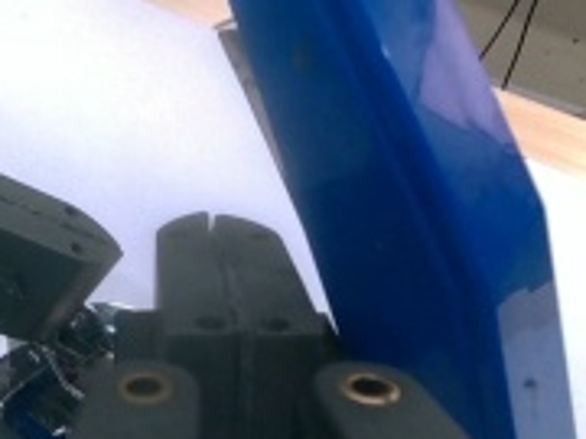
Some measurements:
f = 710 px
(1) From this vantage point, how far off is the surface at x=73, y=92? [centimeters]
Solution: 26
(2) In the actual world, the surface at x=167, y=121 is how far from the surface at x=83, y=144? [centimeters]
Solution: 4
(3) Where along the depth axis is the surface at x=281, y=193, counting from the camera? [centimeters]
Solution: 24
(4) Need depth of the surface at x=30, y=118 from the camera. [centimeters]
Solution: 24
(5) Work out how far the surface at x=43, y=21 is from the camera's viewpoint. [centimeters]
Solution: 30
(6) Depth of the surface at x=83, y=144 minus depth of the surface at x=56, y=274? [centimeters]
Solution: 12
